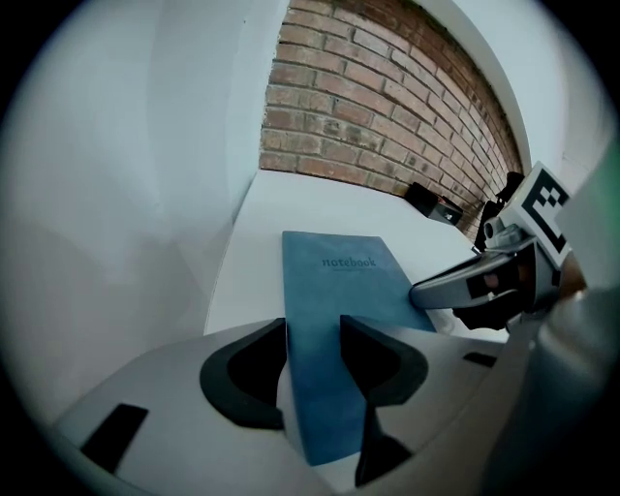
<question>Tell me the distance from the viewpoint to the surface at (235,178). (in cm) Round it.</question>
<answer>approximately 24cm</answer>
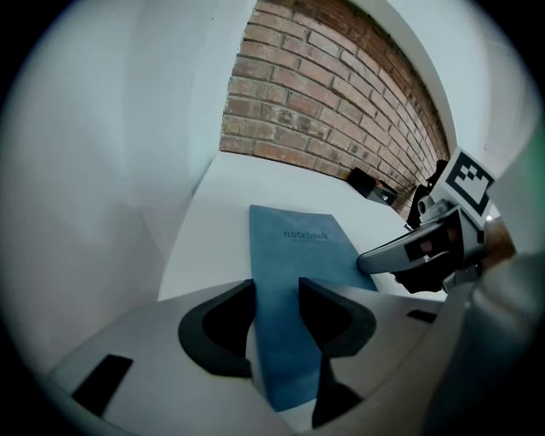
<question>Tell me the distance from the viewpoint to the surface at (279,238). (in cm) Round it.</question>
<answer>approximately 15cm</answer>
